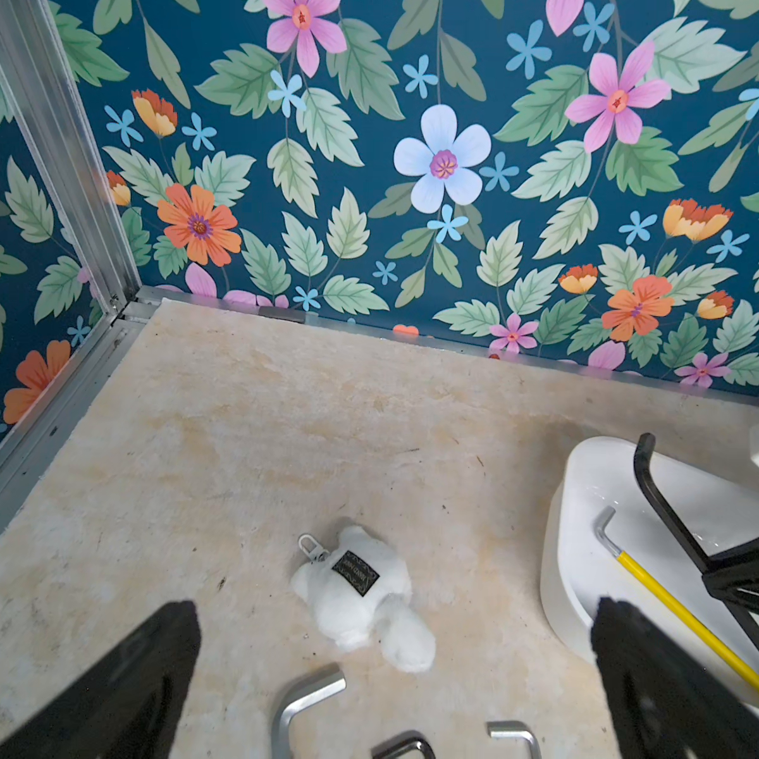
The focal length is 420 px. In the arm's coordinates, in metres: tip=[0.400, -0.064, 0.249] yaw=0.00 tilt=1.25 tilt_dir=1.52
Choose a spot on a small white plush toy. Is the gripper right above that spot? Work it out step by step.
Small white plush toy: at (354, 589)
Spot straight below the gripper: (344, 753)
Error right in the image ≈ -0.004 m
Error up in the image ≈ 0.075 m
Image right, in the arm's axes = (cos(yaw), sin(yaw)) = (cos(0.00), sin(0.00)) = (1.000, 0.000)
Image up, in the arm's axes = (-sin(yaw), cos(yaw)) = (0.000, 1.000)
Move = error right · image right + error up · image up = -0.004 · (1.000, 0.000) + 0.075 · (0.000, 1.000) = (-0.004, 0.075) m
Target = tip + move = (0.400, -0.064) + (-0.004, 0.075) = (0.396, 0.011) m
Length of the move = √((-0.004)² + 0.075²) = 0.075 m
Lined up (within 0.02 m)? 0.075 ≥ 0.02, so no
